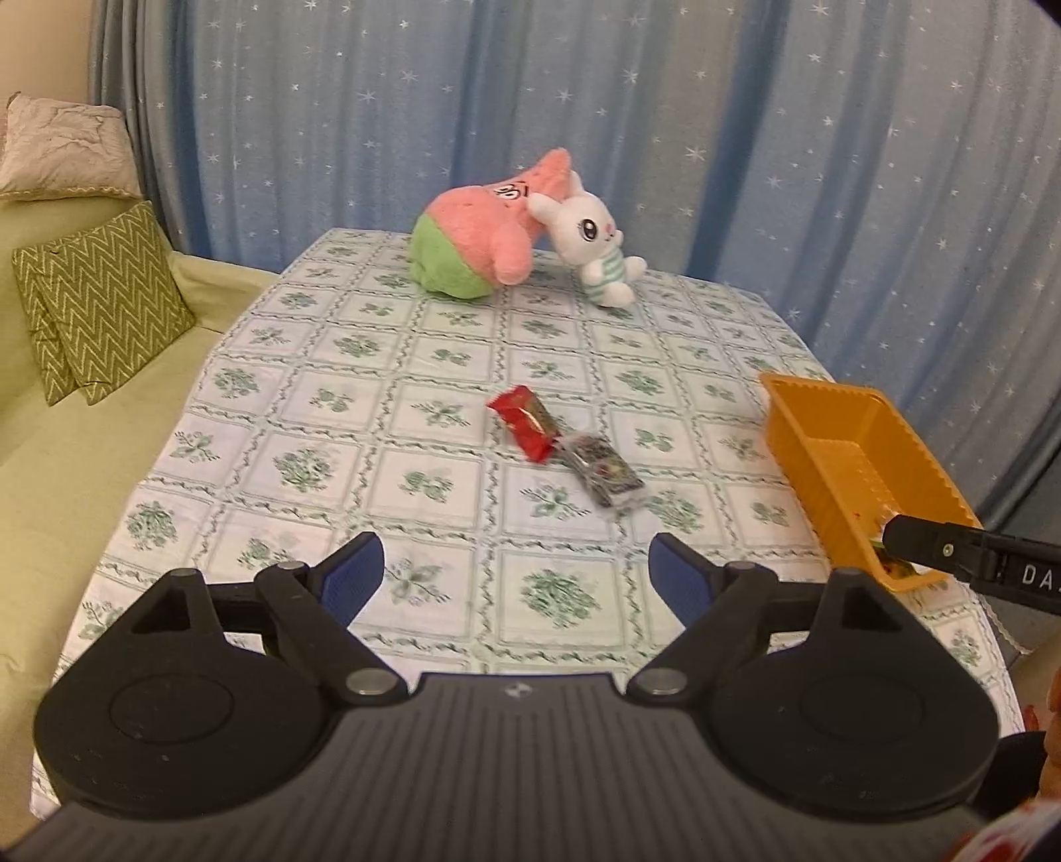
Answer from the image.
Moving the orange plastic tray @ (x=856, y=468) horizontally to reach the red snack packet @ (x=528, y=420): right or left?

Left.

In terms of width, is the red snack packet @ (x=528, y=420) larger than 20 mm?

Yes.

